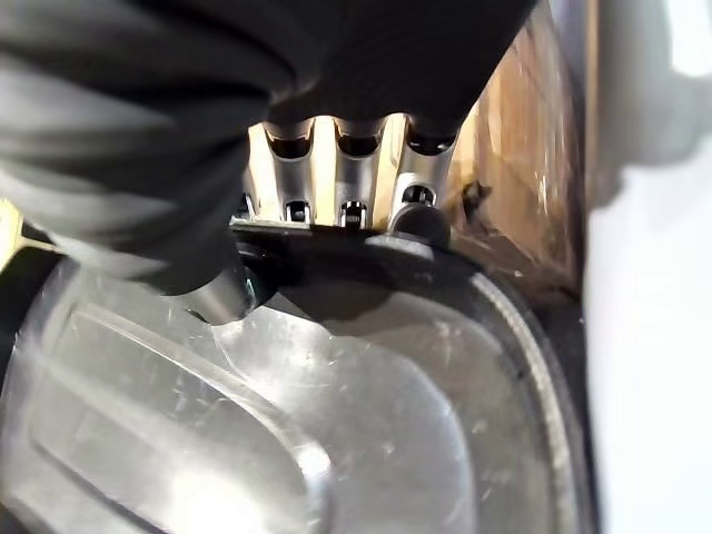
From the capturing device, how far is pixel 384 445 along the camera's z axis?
0.135 metres

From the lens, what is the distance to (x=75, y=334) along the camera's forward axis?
0.196 m

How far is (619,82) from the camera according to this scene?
16.0 cm

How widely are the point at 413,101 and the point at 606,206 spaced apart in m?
0.134

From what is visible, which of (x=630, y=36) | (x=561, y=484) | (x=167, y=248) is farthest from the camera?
(x=630, y=36)

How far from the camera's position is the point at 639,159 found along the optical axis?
0.510 ft

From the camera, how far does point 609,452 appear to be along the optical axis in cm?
13.9

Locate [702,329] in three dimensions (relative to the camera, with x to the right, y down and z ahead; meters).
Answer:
(0.137, 0.017, 0.131)

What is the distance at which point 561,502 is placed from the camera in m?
0.121

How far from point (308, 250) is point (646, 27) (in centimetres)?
18.2

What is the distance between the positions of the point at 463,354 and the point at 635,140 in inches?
5.01

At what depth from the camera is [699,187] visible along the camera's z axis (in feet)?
0.463

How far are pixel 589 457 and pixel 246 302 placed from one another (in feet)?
0.479

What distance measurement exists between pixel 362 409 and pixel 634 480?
106 millimetres

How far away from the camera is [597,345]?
15.0 centimetres

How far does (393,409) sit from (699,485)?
0.108 meters

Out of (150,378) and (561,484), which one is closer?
(561,484)

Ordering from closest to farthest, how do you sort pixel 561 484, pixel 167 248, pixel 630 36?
pixel 167 248, pixel 561 484, pixel 630 36

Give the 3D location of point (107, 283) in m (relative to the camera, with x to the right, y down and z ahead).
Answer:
(-0.126, 0.000, 0.191)

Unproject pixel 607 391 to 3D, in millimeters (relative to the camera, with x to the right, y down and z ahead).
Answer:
(109, 44, 144)

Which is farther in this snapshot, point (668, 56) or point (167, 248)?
point (668, 56)

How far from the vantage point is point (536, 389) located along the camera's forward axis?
0.403ft

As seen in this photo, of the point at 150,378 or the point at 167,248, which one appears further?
the point at 150,378
